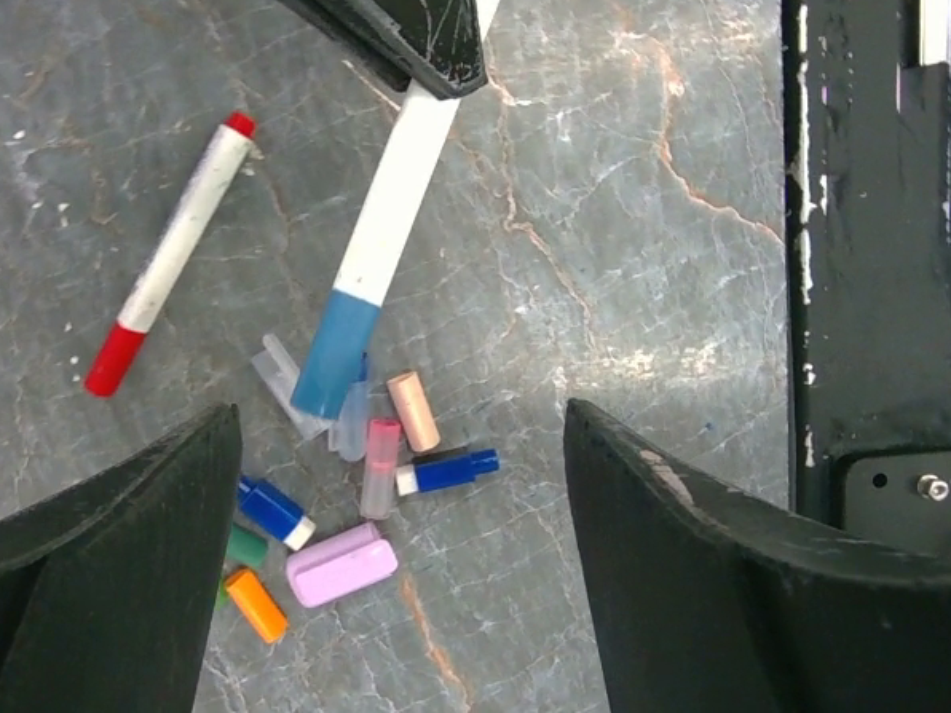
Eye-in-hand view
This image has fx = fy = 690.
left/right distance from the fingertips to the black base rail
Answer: Right 210 millimeters.
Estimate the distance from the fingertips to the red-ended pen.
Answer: Roughly 152 millimeters.
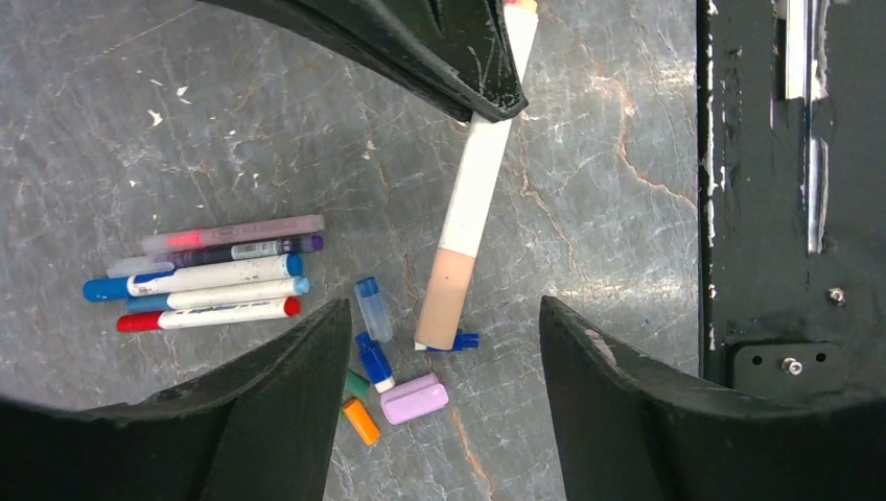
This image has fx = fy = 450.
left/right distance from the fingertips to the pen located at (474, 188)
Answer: Right 10 millimeters.
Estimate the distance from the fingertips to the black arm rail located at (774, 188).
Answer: Roughly 257 millimeters.
